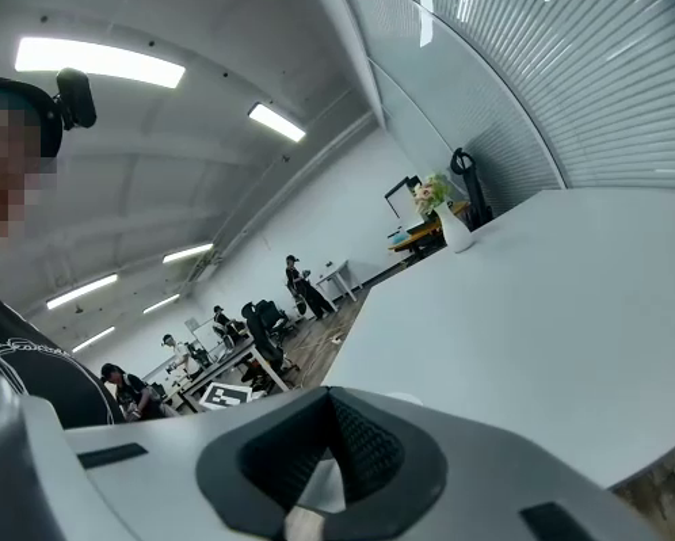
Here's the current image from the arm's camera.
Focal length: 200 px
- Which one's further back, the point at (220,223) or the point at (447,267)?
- the point at (220,223)
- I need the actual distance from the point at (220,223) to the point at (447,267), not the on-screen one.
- about 566 centimeters
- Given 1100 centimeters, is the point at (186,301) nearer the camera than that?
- yep
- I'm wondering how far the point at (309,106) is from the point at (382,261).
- about 347 centimeters
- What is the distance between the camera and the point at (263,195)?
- about 453 centimeters
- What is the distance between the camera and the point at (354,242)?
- about 453 centimeters
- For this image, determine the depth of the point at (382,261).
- about 446 centimeters
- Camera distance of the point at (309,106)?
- about 338 centimeters
